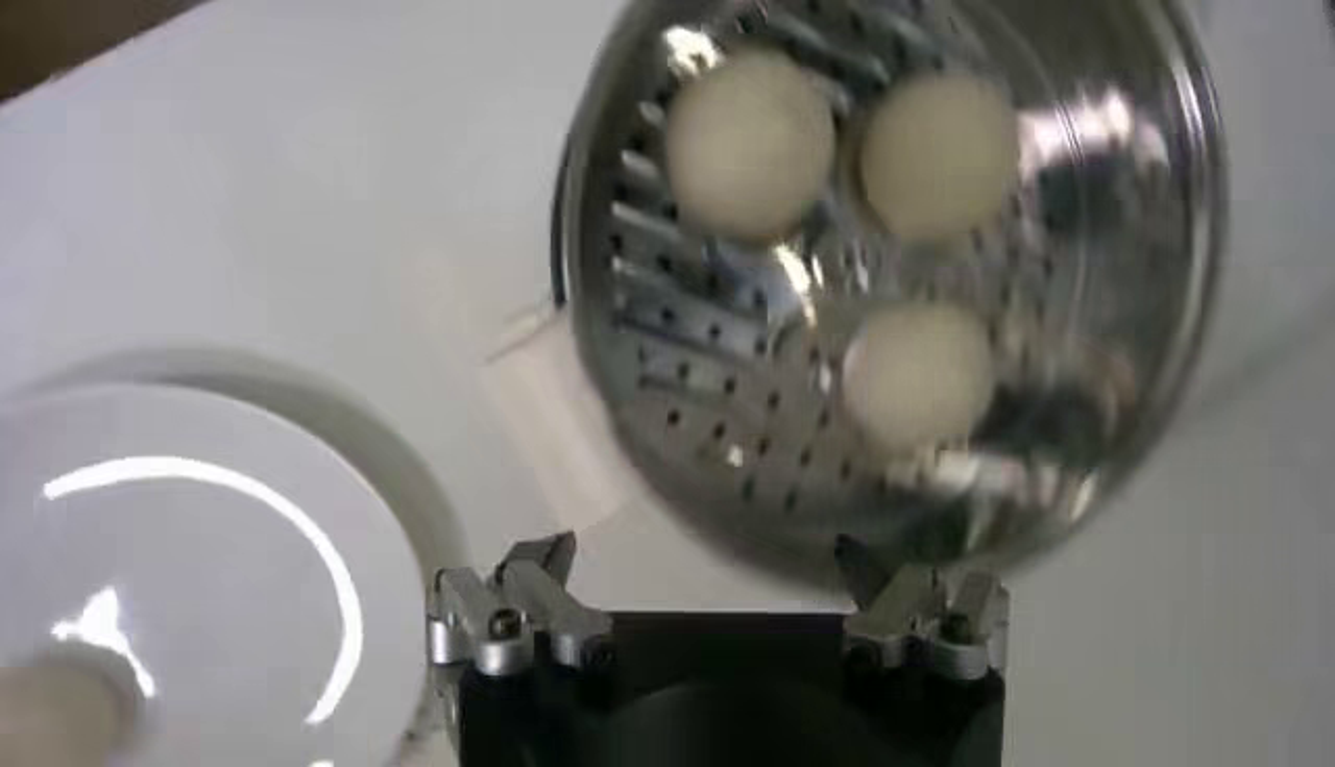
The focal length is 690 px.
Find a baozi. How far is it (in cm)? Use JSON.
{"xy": [916, 374], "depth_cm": 32.1}
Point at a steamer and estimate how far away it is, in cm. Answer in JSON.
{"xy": [689, 313], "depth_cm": 32.9}
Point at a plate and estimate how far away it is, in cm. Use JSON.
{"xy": [207, 605], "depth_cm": 43.2}
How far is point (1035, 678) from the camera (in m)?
0.60
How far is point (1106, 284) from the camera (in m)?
0.36
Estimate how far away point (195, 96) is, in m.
0.39
